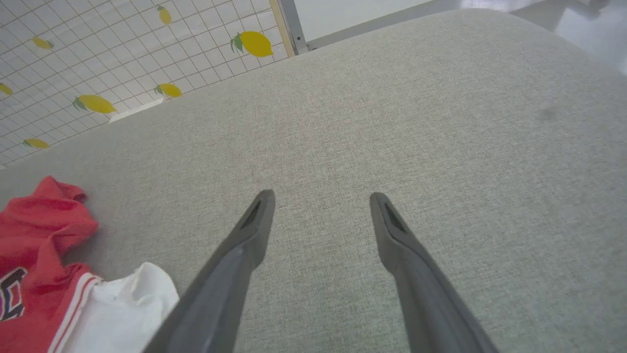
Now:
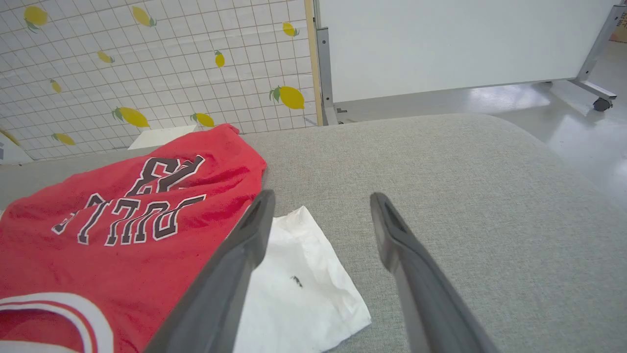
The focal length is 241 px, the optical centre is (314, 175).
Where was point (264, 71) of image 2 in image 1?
[218, 18]
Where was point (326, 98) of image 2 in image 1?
[297, 37]
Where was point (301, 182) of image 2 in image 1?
[256, 123]
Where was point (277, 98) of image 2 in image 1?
[240, 47]
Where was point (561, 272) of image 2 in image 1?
[573, 164]
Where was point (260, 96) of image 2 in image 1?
[221, 49]
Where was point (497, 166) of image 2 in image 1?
[487, 58]
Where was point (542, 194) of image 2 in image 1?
[543, 80]
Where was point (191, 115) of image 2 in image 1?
[155, 89]
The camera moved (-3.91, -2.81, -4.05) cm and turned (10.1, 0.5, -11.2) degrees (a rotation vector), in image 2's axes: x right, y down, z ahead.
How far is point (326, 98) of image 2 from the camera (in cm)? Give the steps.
Same point in image 1: (297, 37)
Lens distortion: small
Corrected for the turn = (297, 37) rotated by (-10.1, -0.5, 11.2) degrees = (317, 88)
Shift in y = 88 - 98 = -10 px
Pixels from centre = 88 - 175 = -87 px
Depth = (focal length * move down - pixels from centre * move ahead) / shift = (241 * (-2.81) - (-87) * (-4.05)) / (-10) = (-677.21 - 352.35) / (-10) = -1029.56 / (-10) = 103.0 cm
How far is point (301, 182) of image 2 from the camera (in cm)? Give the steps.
Same point in image 1: (256, 123)
Lens distortion: small
Corrected for the turn = (256, 123) rotated by (-10.1, -0.5, 11.2) degrees = (262, 156)
Shift in x = 262 - 301 = -39 px
Pixels from centre = 262 - 314 = -52 px
Depth = (focal length * move right - pixels from centre * move ahead) / shift = (241 * (-3.91) - (-52) * (-4.05)) / (-39) = (-942.31 - 210.6) / (-39) = -1152.91 / (-39) = 29.6 cm
